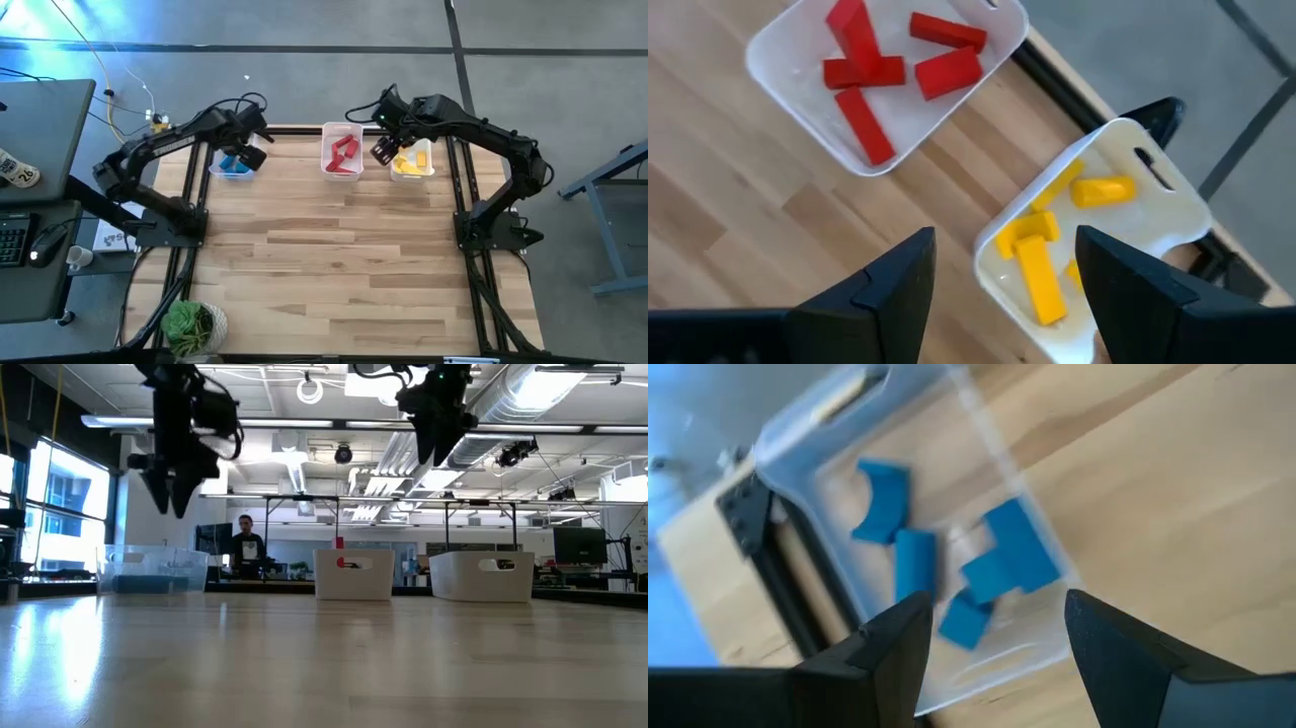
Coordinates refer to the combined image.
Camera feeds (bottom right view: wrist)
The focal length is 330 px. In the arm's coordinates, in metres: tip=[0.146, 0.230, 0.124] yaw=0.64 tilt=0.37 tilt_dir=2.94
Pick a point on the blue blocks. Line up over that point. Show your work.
Blue blocks: at (1007, 556)
Going straight down, the gripper lands at: (1032, 566)
Gap right in the picture ≈ -0.017 m
Gap up in the picture ≈ 0.005 m
Picture right, in the arm's axes = (cos(yaw), sin(yaw)) = (cos(0.64), sin(0.64)) = (0.802, 0.597)
Picture up, in the arm's axes = (-sin(yaw), cos(yaw)) = (-0.597, 0.802)
Move = gap right * picture right + gap up * picture up = -0.017 * (0.802, 0.597) + 0.005 * (-0.597, 0.802) = (-0.017, -0.006) m
Target = tip + move = (0.146, 0.230) + (-0.017, -0.006) = (0.129, 0.224) m
Length of the move = sqrt((-0.017)^2 + (-0.006)^2) = 0.018 m
Lined up before the move (within 0.02 m)? 0.018 < 0.02, so yes
